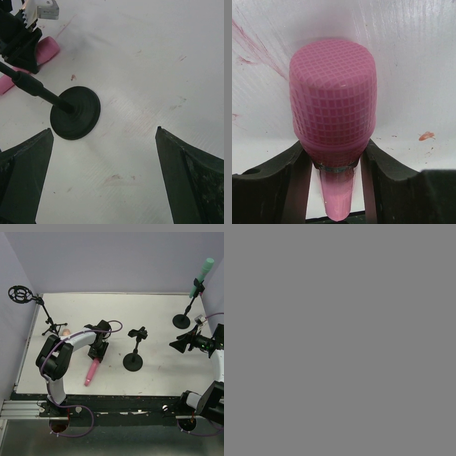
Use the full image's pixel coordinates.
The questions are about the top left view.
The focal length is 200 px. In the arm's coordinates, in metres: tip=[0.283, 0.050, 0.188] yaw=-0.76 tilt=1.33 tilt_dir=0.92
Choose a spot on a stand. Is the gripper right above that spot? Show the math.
Stand: at (75, 113)
Where the gripper would land: (154, 166)
Offset right in the image: about -0.138 m
Offset up in the image: about 0.105 m
Image right, in the arm's axes = (cos(yaw), sin(yaw)) = (cos(-0.76), sin(-0.76)) = (0.725, -0.689)
Image up, in the arm's axes = (-sin(yaw), cos(yaw)) = (0.689, 0.725)
Move = offset right * image right + offset up * image up = -0.138 * (0.725, -0.689) + 0.105 * (0.689, 0.725) = (-0.028, 0.171) m
New position = tip + move = (0.283, 0.050) + (-0.028, 0.171) = (0.255, 0.221) m
Length of the move = sqrt((-0.028)^2 + 0.171^2) = 0.173 m
Lined up (within 0.02 m)? 0.173 >= 0.02, so no
